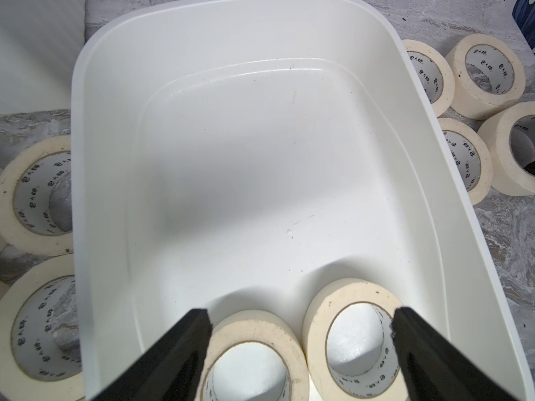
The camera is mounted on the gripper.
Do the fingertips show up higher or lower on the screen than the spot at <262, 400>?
higher
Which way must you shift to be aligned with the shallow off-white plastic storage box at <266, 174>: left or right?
left
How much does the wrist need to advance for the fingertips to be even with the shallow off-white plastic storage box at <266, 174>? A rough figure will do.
206 mm
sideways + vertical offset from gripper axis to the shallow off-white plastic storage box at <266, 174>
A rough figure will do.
44 mm left / 24 mm down
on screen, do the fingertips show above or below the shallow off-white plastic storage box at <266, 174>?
below
